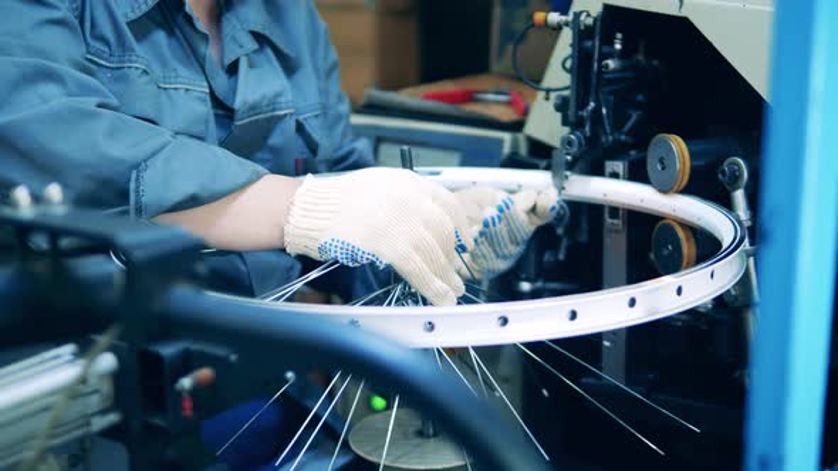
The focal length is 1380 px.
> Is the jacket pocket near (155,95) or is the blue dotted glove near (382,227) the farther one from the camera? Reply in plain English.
When the jacket pocket near (155,95) and the blue dotted glove near (382,227) are compared by camera distance, the farther is the jacket pocket.
